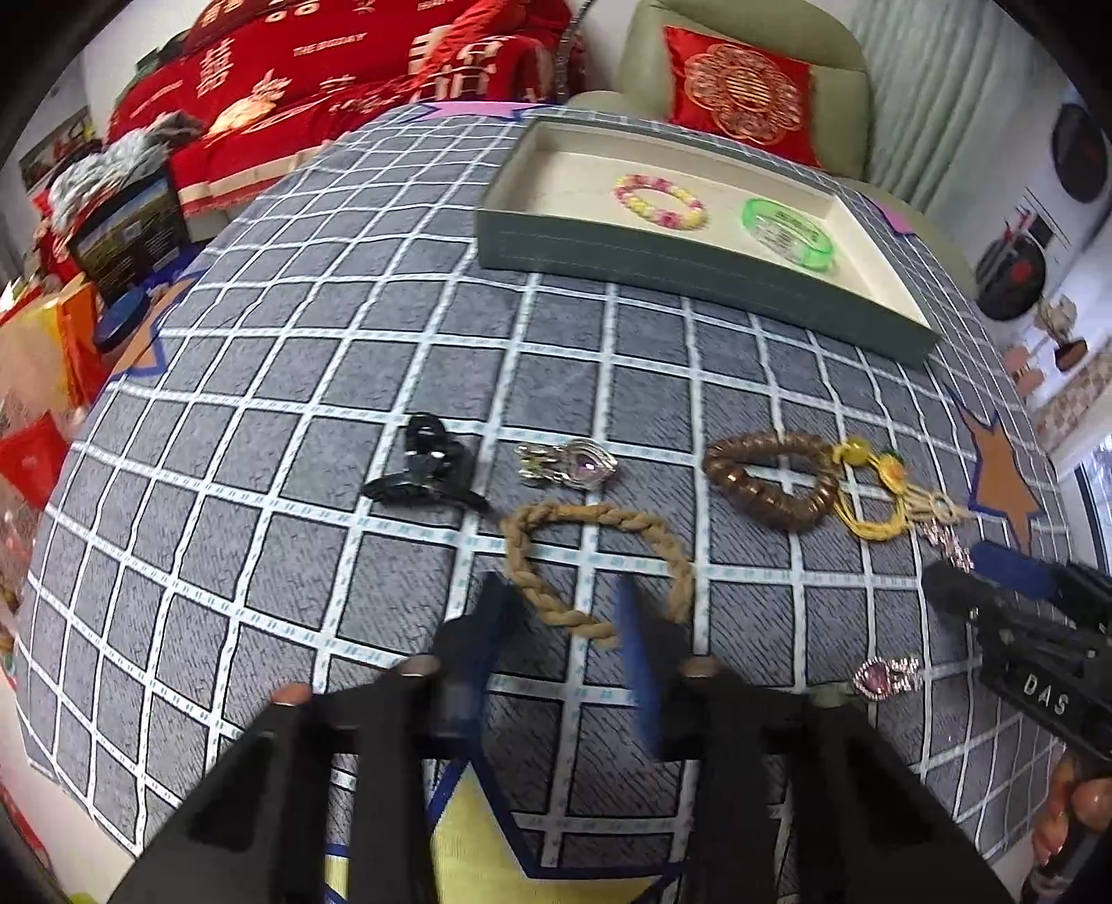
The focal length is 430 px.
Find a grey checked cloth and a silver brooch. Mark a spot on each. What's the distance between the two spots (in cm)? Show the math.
Grey checked cloth: at (214, 560), depth ≈ 11.8 cm
Silver brooch: at (581, 466), depth ≈ 14.7 cm
Gap across the image ≈ 14.0 cm
Depth gap = 14.7 - 11.8 = 2.9 cm
Straight-line distance = √(gap across the image² + depth gap²) = √(14.0² + 2.9²) = 14.3 cm
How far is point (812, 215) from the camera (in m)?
0.303
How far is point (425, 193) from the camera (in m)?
0.243
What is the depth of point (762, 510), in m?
0.137
